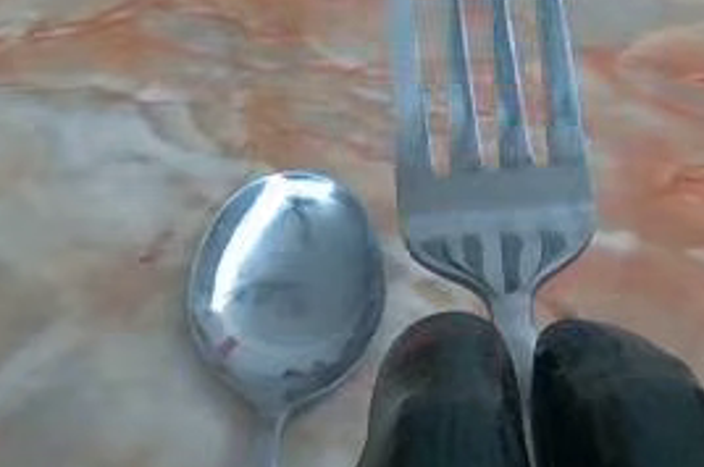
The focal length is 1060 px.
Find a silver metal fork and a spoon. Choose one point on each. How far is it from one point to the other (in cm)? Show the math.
Silver metal fork: at (500, 226), depth ≈ 12.8 cm
Spoon: at (285, 279), depth ≈ 21.2 cm
Difference in the image plane ≈ 3.6 cm
Depth difference = 21.2 − 12.8 = 8.4 cm
Straight-line distance = √(difference in the image plane² + depth difference²) = √(3.6² + 8.4²) = 9.1 cm
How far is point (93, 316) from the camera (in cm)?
22.2
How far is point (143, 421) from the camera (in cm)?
20.1
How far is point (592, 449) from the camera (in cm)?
7.6
